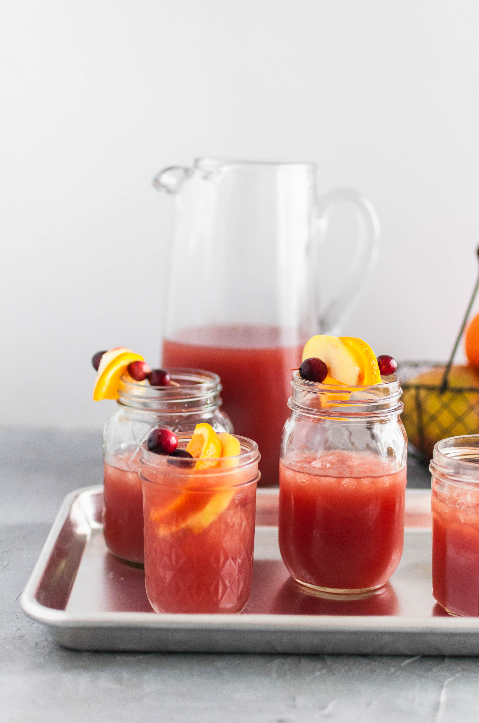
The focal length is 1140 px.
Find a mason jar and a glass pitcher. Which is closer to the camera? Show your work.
Mason jar: pixel (342, 486), depth ≈ 65.3 cm
Glass pitcher: pixel (255, 282), depth ≈ 82.9 cm
Compare the depths: 65.3 < 82.9
Answer: mason jar
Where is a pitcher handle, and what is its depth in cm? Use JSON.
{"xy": [358, 258], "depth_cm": 89.2}
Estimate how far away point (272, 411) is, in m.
0.82
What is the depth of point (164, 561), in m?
0.64
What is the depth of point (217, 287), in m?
0.83
